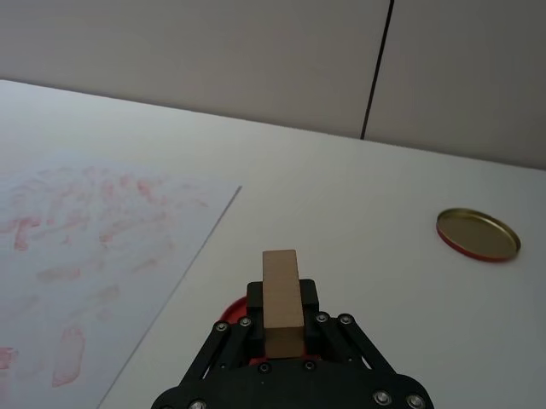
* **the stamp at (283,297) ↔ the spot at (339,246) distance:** 14 centimetres
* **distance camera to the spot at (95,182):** 32 centimetres
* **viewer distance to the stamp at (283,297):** 15 centimetres
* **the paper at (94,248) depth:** 25 centimetres
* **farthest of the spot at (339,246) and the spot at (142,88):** the spot at (142,88)
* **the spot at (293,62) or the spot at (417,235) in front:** the spot at (417,235)
